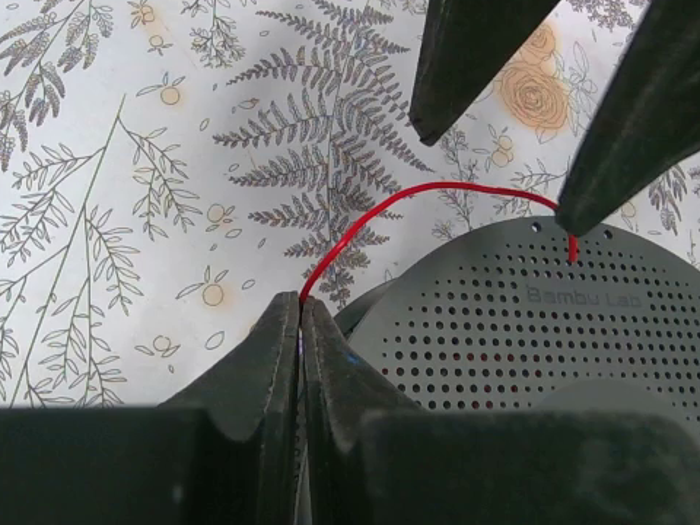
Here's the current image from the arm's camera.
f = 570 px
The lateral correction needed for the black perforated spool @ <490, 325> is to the right.
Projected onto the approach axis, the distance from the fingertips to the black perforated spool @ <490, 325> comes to 1.0 cm.
